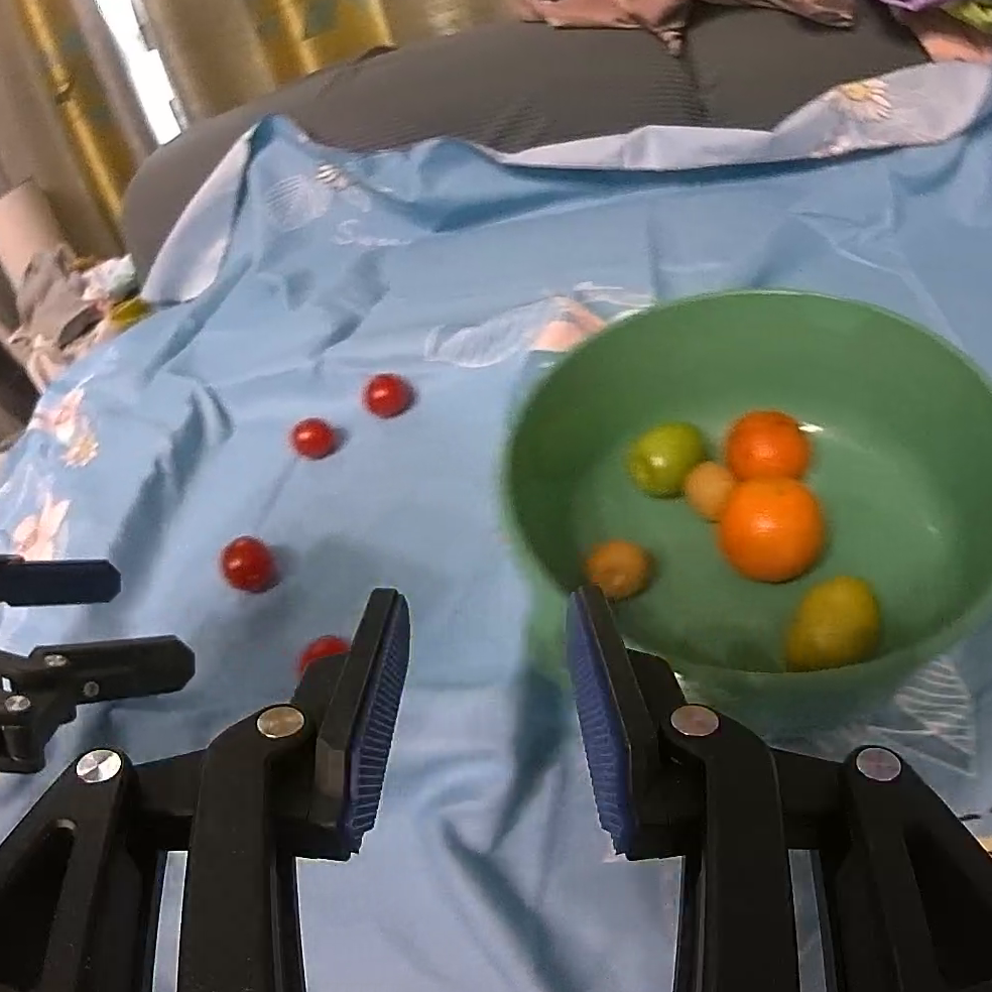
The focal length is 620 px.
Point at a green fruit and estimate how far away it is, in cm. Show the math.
Pixel: (665, 460)
Edge pixels: (641, 491), (686, 423)
Size in the image = √((686 − 641)² + (491 − 423)²) = 82 px
True size ≈ 3.9 cm
Depth = focal length × true size ÷ size in the image = 620 × 3.9 ÷ 82 = 29.5 cm
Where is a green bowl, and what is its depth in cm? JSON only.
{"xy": [971, 399], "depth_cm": 19.7}
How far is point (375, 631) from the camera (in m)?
0.099
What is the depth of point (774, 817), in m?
0.058
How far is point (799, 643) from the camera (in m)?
0.193
